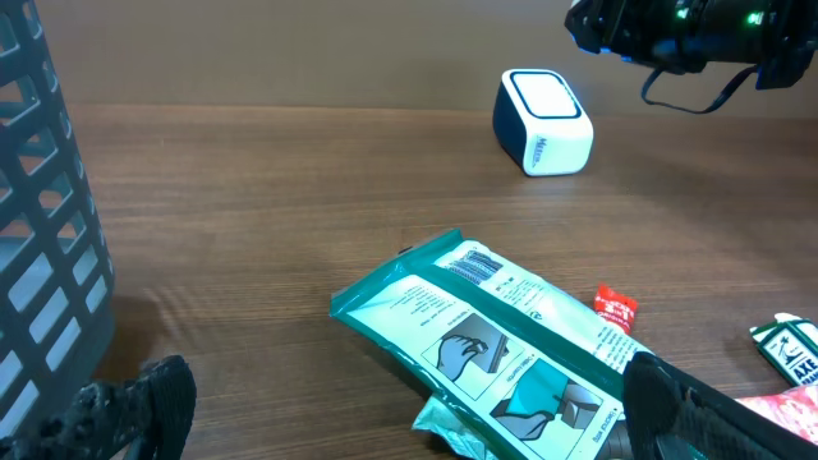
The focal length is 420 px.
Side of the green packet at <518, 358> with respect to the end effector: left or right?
Right
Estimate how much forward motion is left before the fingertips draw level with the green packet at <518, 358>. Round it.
Roughly 11 cm
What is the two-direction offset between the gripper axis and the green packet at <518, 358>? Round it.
Right by 6 cm, down by 10 cm
